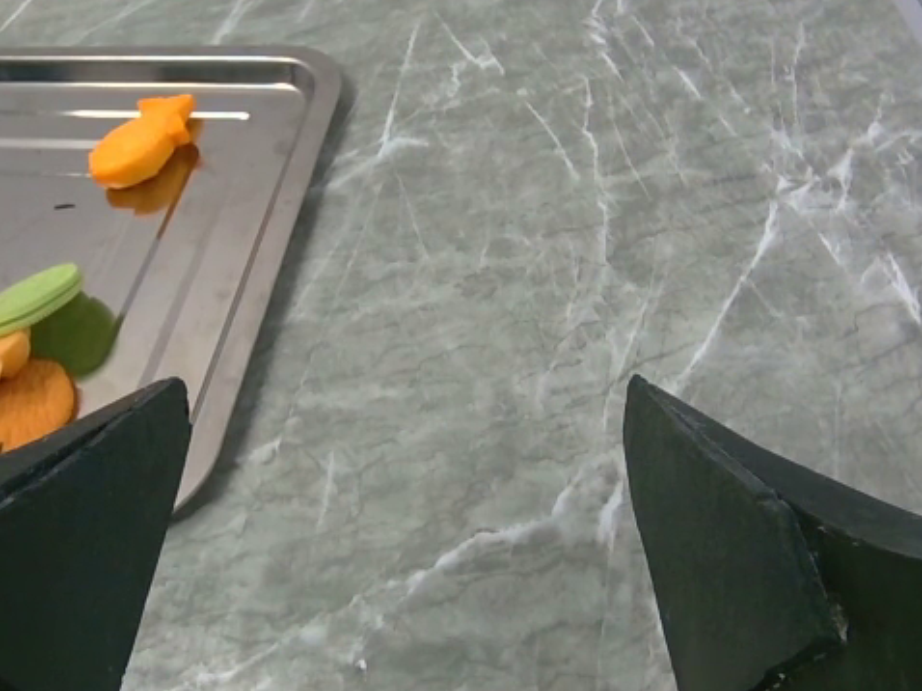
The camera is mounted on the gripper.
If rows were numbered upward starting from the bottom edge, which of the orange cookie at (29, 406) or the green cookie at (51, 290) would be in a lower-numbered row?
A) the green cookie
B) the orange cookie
B
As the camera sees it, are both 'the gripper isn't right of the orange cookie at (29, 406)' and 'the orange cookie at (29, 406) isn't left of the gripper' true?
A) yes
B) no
B
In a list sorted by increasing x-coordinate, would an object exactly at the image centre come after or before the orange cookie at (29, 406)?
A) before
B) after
B
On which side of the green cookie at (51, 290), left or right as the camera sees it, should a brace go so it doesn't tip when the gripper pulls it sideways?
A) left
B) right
B
